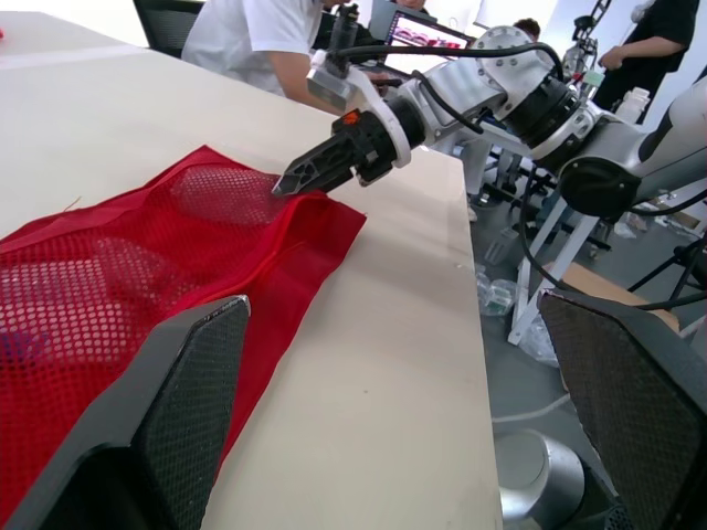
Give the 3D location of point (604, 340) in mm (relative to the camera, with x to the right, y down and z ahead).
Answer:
(45, 13, 78)

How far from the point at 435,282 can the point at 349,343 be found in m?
0.128

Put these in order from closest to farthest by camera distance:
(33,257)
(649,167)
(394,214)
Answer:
1. (33,257)
2. (649,167)
3. (394,214)

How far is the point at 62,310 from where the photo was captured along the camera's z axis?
208mm

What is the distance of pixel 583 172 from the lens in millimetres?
366

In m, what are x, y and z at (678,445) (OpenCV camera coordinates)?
(0.046, 0.025, 0.061)

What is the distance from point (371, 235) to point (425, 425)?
0.203m

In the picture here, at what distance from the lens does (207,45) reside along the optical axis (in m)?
1.009

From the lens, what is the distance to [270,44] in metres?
0.962

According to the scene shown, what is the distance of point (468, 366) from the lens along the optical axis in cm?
31.0

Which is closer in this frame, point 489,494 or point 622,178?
point 489,494

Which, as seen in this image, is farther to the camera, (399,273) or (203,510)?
(399,273)

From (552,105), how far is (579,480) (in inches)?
12.34

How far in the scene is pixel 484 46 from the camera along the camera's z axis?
1.175 ft

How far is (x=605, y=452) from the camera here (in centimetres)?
7.8

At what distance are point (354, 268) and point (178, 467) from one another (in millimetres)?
298

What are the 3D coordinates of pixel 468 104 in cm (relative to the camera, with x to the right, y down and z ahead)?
(9.4, -13.5, 35.7)

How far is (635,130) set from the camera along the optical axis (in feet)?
1.154

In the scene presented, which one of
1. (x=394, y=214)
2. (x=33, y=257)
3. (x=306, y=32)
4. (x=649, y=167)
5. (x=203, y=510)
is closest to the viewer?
(x=203, y=510)

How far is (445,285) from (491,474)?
0.576ft

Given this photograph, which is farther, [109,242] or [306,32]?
[306,32]

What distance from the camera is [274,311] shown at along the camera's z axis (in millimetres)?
269

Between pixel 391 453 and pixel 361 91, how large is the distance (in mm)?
285
